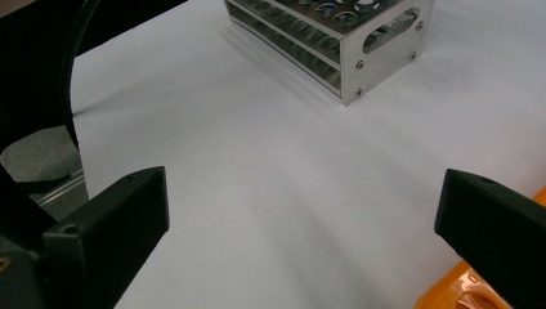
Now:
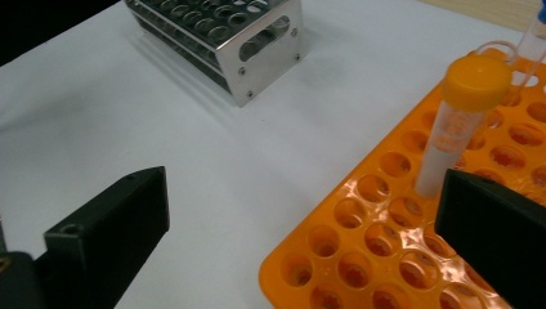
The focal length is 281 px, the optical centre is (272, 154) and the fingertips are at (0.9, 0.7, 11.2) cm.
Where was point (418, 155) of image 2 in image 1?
out of view
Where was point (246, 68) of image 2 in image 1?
[364, 62]
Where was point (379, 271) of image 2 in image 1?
out of view
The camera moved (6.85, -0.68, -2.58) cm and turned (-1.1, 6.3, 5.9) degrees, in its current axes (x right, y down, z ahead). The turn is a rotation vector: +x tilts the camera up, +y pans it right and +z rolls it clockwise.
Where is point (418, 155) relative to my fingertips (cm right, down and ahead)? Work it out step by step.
In image 1: out of view, so can't triangulate
Estimated depth: about 17.8 cm
Right of the camera = (x - centre x) * depth / focal length = (418 - 272) * 17.8 / 281 = 9.2 cm
Down from the camera = (y - centre y) * depth / focal length = (155 - 154) * 17.8 / 281 = 0.1 cm
Offset = (right, down, depth) - fingertips = (9.2, 0.1, 17.8) - (0.9, 0.7, 11.2) = (8.3, -0.6, 6.6) cm
If I closed now, would that point be between the fingertips? no
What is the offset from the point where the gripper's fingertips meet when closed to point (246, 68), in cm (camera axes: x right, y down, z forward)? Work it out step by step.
In image 1: (364, 62)
Lens distortion: small
Corrected for the turn = (364, 62) rotated by (1.1, -6.3, -5.9) degrees = (322, 51)
Parallax in x = 322 - 246 = 76 px
Pixels from centre = 322 - 272 = 50 px
Depth = (focal length * move right - pixels from centre * move ahead) / parallax = (281 * 6.85 - 50 * (-2.58)) / 76 = (1924.85 - (-129)) / 76 = 2053.85 / 76 = 27.0 cm
Right of the camera = (x - centre x) * depth / focal length = (246 - 272) * 27.0 / 281 = -2.5 cm
Down from the camera = (y - centre y) * depth / focal length = (68 - 154) * 27.0 / 281 = -8.3 cm
Offset = (right, down, depth) - fingertips = (-2.5, -8.3, 27.0) - (0.9, 0.7, 11.2) = (-3.4, -9.0, 15.8) cm
If I closed now, would that point be between the fingertips? no
